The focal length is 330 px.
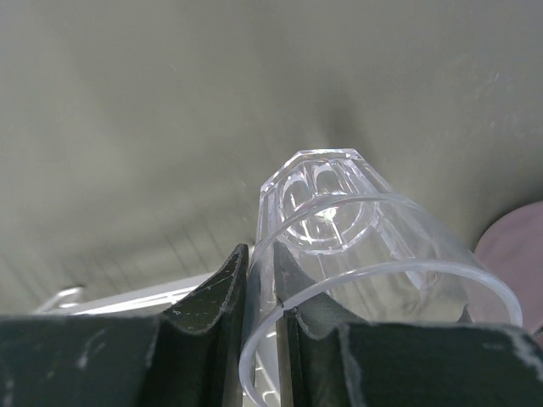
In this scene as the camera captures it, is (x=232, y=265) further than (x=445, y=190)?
No

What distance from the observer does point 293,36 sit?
0.185 m

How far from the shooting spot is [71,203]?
279mm

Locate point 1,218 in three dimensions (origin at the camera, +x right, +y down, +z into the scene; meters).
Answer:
(-0.254, 0.011, 0.309)

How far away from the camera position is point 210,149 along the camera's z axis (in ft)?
0.743

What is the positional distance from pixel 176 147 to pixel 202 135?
0.023m

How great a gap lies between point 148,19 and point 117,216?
15.1 cm

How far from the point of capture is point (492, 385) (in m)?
0.030

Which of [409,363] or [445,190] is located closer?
[409,363]

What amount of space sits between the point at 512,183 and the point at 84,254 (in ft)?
1.097

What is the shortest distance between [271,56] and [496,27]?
0.115m

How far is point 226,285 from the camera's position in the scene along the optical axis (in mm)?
96

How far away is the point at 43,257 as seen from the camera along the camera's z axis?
1.043 ft

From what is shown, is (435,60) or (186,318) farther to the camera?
(435,60)

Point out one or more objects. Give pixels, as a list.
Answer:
- tumbler (365, 246)

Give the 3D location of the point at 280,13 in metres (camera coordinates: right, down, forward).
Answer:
(0.005, -0.106, 0.181)

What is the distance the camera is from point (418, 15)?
0.547ft

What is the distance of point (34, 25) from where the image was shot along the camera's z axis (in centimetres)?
22.0
